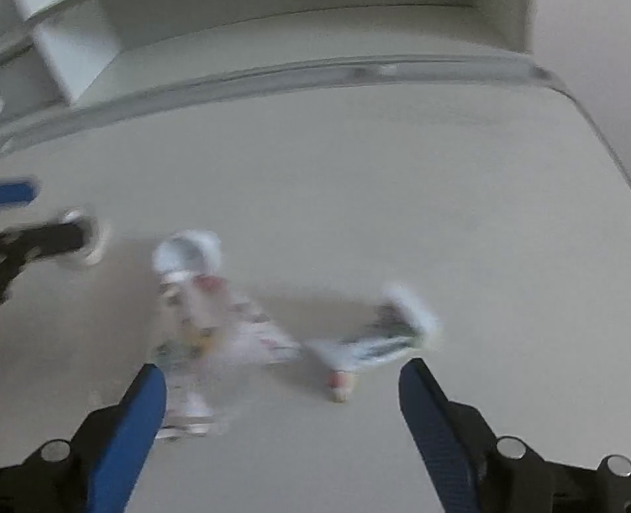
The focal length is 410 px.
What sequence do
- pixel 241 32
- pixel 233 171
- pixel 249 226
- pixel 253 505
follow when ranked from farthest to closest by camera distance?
pixel 241 32, pixel 233 171, pixel 249 226, pixel 253 505

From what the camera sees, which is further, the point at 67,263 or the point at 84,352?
the point at 67,263

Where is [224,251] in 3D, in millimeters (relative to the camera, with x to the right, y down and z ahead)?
(-50, -3, 220)

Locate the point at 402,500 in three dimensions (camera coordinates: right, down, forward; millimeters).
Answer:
(35, 93, 132)

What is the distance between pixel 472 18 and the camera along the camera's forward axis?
0.392 m

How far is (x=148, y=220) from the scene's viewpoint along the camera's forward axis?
0.246 metres

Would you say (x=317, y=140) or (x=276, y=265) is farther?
(x=317, y=140)

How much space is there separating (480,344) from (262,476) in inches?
4.29

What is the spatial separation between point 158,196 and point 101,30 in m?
0.365

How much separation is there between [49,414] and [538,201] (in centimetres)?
30.0

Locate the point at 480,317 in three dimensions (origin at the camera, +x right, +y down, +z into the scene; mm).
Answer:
(77, 28, 175)

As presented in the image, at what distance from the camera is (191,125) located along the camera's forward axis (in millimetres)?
309

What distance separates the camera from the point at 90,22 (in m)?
0.403

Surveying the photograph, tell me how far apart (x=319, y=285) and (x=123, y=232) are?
0.452ft

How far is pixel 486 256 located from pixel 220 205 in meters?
0.157

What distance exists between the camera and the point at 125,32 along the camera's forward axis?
45.9 centimetres

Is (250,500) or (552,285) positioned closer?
(250,500)

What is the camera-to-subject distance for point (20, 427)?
0.540ft

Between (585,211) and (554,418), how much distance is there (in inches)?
5.05

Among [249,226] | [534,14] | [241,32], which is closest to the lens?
[249,226]

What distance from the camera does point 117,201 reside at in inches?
10.39

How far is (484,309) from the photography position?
17.7cm

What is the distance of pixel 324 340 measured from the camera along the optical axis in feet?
0.590
